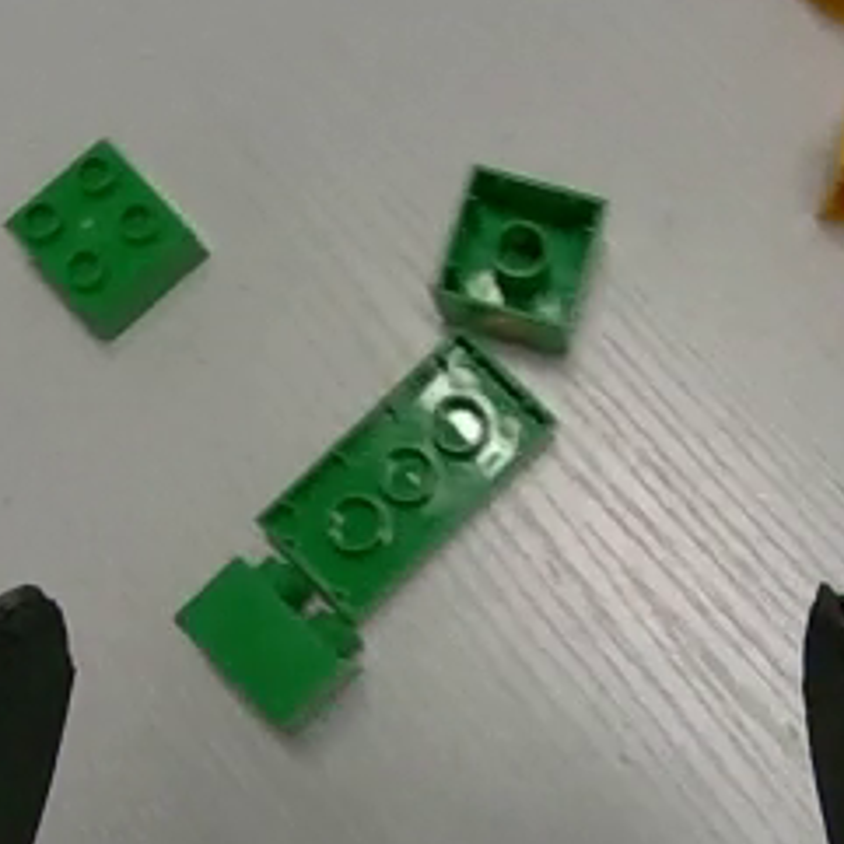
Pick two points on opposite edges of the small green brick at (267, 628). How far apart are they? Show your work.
True size ≈ 3.4 cm
Opposite edges: (215, 576), (331, 692)
Apparent size = √((331 - 215)² + (692 - 576)²) = 164 px
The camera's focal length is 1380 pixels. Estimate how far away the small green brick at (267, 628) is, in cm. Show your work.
Depth = focal length × true size / apparent size = 1380 × 3.4 / 164 = 28.6 cm
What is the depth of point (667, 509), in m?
0.313
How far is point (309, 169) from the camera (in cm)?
33.3
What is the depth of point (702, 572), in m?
0.310
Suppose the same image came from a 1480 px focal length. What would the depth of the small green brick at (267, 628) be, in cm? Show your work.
Depth = focal length × true size / apparent size = 1480 × 3.4 / 164 = 30.7 cm
